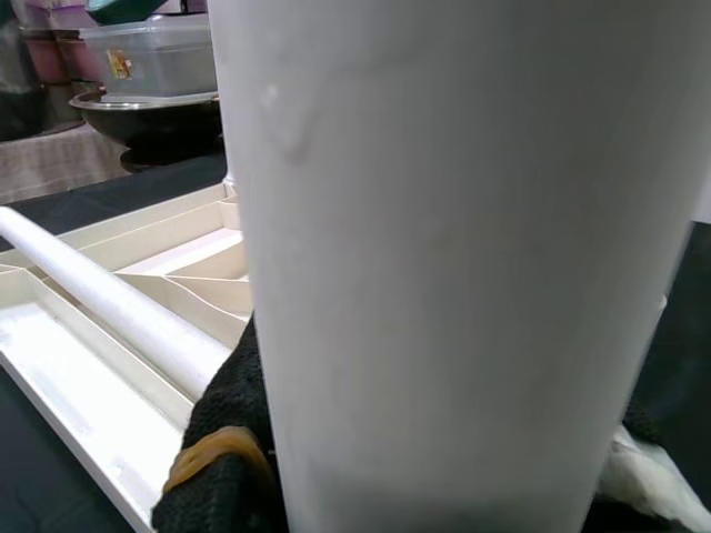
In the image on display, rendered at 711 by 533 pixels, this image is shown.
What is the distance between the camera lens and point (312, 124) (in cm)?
4.8

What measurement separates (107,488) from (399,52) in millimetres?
244

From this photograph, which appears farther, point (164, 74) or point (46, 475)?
point (164, 74)

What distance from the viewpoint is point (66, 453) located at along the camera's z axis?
262 millimetres

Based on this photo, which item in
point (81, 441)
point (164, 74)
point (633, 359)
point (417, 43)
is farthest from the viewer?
point (164, 74)

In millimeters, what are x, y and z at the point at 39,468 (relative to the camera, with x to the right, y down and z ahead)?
(-181, 117, 254)

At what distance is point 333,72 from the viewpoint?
4.5cm

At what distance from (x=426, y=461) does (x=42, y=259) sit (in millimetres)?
409

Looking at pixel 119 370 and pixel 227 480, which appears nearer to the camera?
pixel 227 480

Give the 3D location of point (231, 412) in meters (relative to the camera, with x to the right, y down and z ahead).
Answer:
(-0.020, 0.024, 0.072)

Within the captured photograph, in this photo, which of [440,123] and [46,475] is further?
[46,475]

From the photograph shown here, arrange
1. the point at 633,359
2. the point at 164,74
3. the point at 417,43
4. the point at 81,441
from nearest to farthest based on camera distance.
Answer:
the point at 417,43, the point at 633,359, the point at 81,441, the point at 164,74

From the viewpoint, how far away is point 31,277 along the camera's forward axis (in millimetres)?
385

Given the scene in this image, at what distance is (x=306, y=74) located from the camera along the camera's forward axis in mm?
46

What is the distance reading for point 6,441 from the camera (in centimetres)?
27.0

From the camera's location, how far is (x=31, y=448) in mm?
266

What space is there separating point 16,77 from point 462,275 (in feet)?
4.181

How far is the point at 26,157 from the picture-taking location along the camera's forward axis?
1002mm

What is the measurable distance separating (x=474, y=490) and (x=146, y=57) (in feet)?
3.218

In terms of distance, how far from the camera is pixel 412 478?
0.062 m

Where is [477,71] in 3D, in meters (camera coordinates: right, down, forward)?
(0.011, -0.018, 0.042)

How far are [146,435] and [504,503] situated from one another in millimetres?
224

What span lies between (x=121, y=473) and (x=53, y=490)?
63 mm
